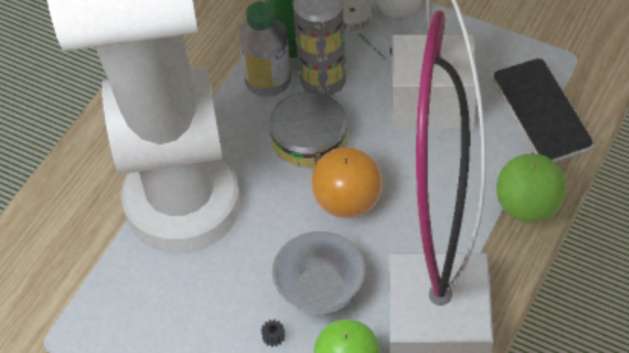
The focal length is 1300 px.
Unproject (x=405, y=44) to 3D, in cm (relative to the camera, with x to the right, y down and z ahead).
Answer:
(10.1, -14.5, 143.6)

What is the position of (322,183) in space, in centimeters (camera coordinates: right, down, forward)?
(0.8, 0.7, 135.8)

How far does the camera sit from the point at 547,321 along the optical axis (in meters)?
1.998

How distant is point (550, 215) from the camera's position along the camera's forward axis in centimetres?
135.8

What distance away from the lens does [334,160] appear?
136.1 centimetres

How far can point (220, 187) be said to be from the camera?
54.65 inches

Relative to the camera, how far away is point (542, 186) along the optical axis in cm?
133.6

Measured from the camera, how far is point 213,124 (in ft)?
4.117

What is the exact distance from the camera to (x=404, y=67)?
141.7cm

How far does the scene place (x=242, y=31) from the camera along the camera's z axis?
1.445 m

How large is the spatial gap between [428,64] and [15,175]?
1.181 metres

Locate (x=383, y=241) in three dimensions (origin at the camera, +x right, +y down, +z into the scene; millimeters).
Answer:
(73, 69, 1381)

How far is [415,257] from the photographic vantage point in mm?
1325
